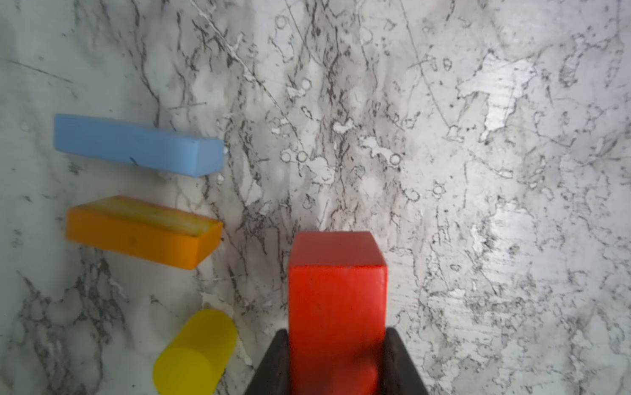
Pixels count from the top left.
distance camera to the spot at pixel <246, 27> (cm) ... 13.4
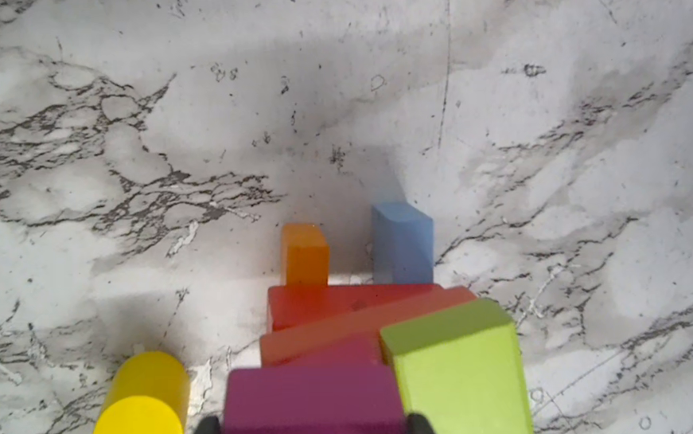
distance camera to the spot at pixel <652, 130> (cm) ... 23.1
